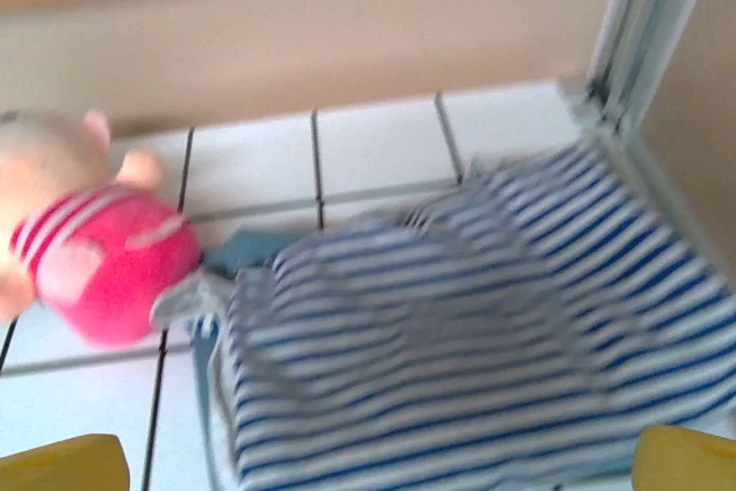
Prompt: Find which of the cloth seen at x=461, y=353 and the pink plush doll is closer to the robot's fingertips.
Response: the cloth

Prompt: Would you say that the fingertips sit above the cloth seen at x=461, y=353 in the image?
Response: no

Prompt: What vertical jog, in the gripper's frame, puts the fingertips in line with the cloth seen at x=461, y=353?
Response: down by 6.2 cm

